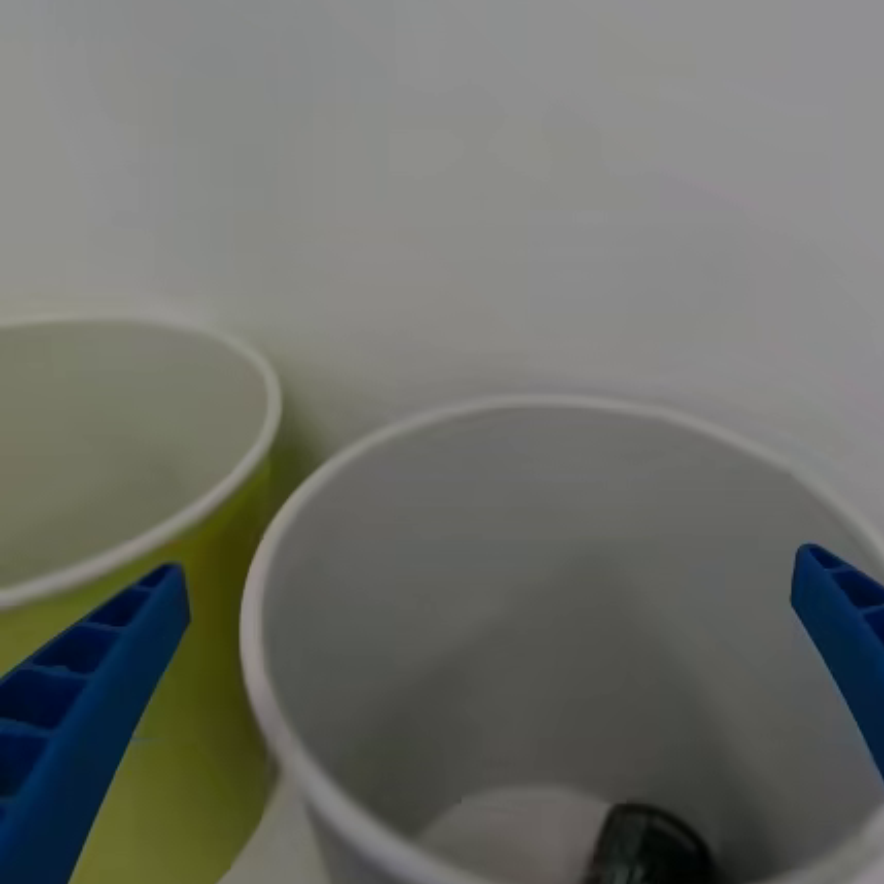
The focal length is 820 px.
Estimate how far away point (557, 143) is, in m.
0.314
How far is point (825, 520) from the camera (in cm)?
29.1
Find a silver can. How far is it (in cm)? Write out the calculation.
Position in the image: (646, 854)
Opposite edges: (593, 849), (714, 861)
Size in the image = sqrt((714 - 593)**2 + (861 - 849)**2) = 122 px
Real size ~ 5.5 cm
Distance = focal length * real size / size in the image = 820 * 5.5 / 122 = 37.0 cm
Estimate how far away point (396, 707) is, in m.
0.360
